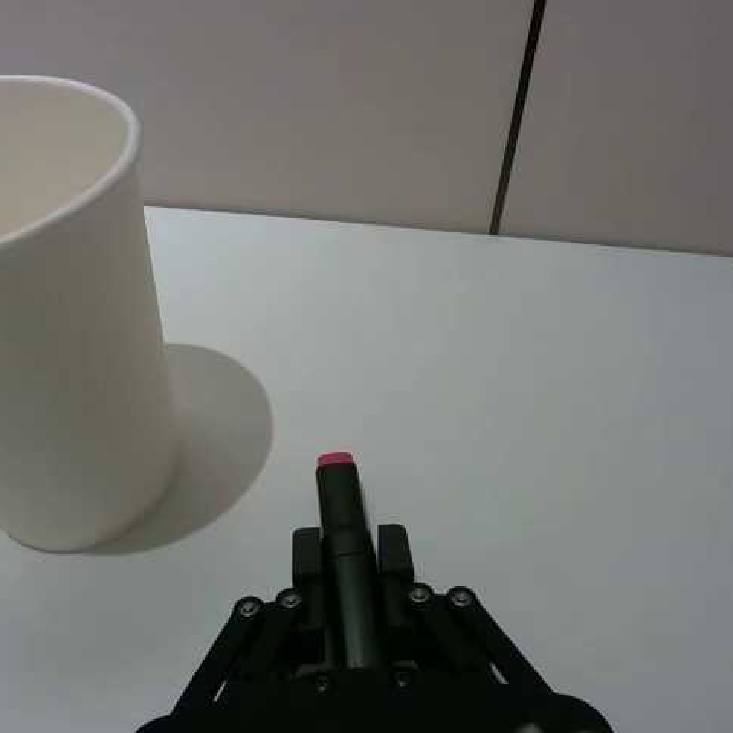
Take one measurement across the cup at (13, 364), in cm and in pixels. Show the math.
Actual size ≈ 13.7 cm
Opposite edges: (13, 77), (13, 538)
Apparent size = 538 - 77 = 461 px
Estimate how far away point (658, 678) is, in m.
0.169
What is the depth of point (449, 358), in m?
0.249
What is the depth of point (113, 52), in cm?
28.3
